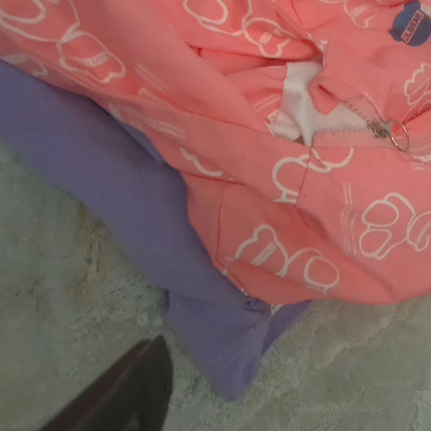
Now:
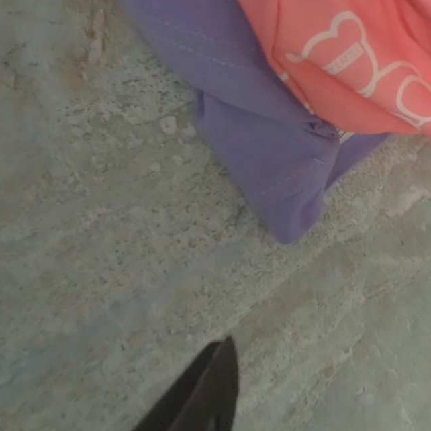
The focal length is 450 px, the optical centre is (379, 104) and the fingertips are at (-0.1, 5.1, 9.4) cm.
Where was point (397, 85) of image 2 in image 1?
[304, 265]
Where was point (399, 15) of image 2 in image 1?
[301, 219]
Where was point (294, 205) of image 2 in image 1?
[236, 369]
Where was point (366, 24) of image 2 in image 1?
[276, 229]
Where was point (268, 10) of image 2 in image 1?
[212, 231]
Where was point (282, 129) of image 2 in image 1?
[226, 310]
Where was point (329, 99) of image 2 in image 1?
[258, 282]
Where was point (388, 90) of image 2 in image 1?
[297, 269]
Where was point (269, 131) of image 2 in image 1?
[216, 313]
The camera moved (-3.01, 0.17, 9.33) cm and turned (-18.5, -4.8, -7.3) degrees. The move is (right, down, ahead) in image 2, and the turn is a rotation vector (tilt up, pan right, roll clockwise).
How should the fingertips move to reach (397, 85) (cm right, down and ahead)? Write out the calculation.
Same point in image 1: (304, 265)
Lens distortion: small
Corrected for the turn = (304, 265) rotated by (18.5, 4.8, 7.3) degrees = (336, 105)
Parallax in x = 336 - 397 = -61 px
Pixels from centre = 336 - 379 = -43 px
Depth = (focal length × move right - pixels from centre × move ahead) / parallax = (450 × (-3.01) - (-43) × 9.33) / (-61) = (-1354.5 - (-401.19)) / (-61) = -953.31 / (-61) = 15.6 cm
Right of the camera = (x - centre x) × depth / focal length = (397 - 379) × 15.6 / 450 = 0.6 cm
Down from the camera = (y - centre y) × depth / focal length = (85 - 104) × 15.6 / 450 = -0.7 cm
Offset = (right, down, depth) - fingertips = (0.6, -0.7, 15.6) - (-0.1, 5.1, 9.4) = (0.7, -5.8, 6.2) cm
Between the fingers? no
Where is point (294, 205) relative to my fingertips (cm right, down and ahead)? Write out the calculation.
Same point in image 1: (236, 369)
Lens distortion: small, but non-square pixels can throw off triangulation
Estimated depth ≈ 16.9 cm
Right of the camera ≈ -3.2 cm
Down from the camera ≈ 3.5 cm
Offset = (right, down, depth) - fingertips = (-3.2, 3.5, 16.9) - (-0.1, 5.1, 9.4) = (-3.1, -1.6, 7.5) cm
Between the fingers? no
